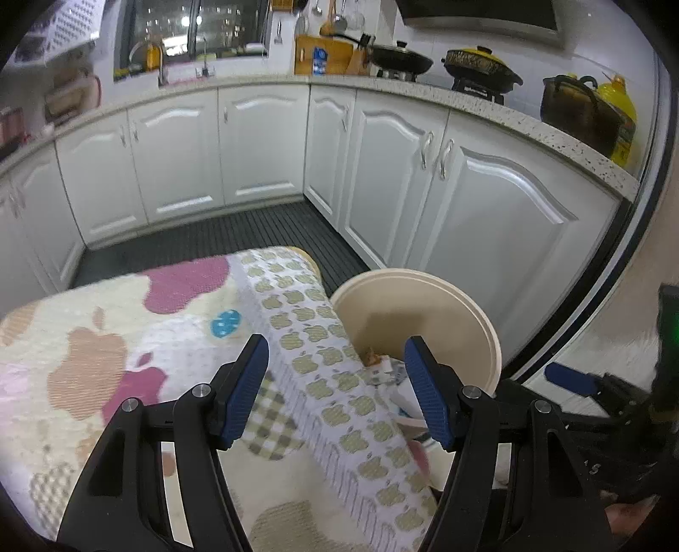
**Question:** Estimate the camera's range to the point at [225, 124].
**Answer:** Maybe 102cm.

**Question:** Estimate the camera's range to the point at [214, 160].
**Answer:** Maybe 112cm.

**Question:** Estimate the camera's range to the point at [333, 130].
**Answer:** Maybe 100cm.

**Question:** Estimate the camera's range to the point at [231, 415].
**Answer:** Maybe 7cm.

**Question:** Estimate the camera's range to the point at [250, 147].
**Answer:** Maybe 117cm.

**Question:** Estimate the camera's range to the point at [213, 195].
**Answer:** Maybe 125cm.

